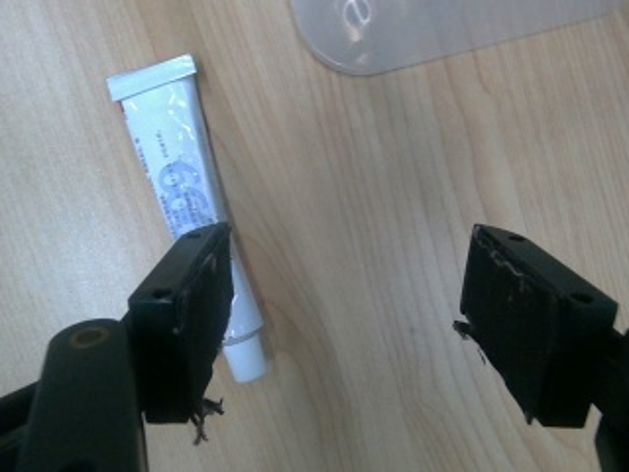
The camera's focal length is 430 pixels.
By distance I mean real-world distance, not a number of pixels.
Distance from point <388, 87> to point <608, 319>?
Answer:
About 147 millimetres.
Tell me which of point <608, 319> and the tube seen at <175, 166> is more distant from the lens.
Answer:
The tube seen at <175, 166>.
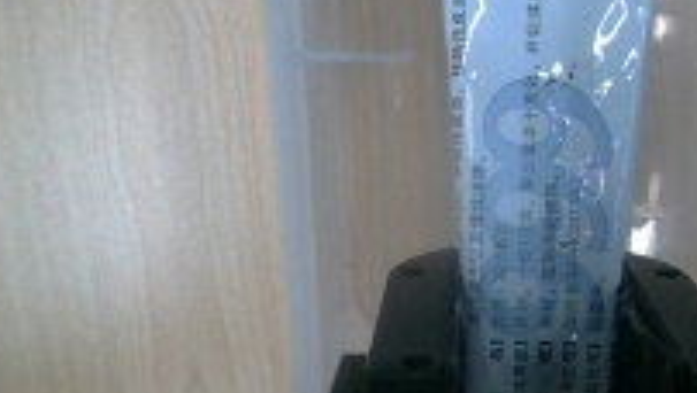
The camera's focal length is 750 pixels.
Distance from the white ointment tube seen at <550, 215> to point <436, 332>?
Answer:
About 19 millimetres.
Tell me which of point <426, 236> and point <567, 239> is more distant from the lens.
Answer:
Point <426, 236>.
